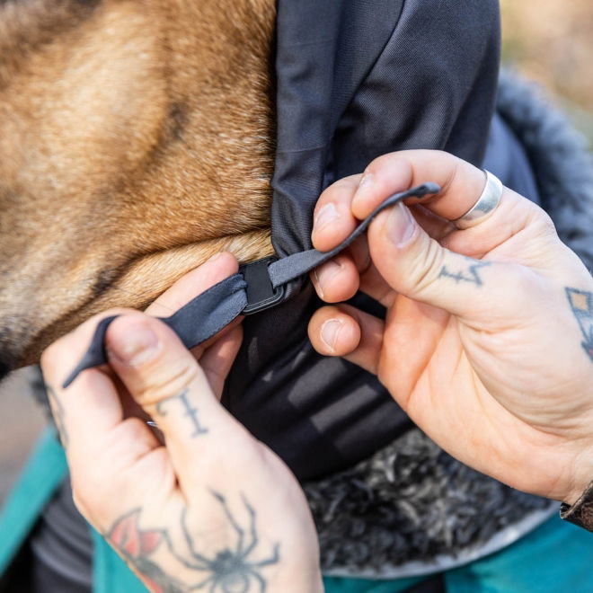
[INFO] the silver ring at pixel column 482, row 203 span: 2.3 centimetres
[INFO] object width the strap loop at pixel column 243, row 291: 1.6 centimetres
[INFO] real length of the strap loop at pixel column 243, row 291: 15.8 centimetres
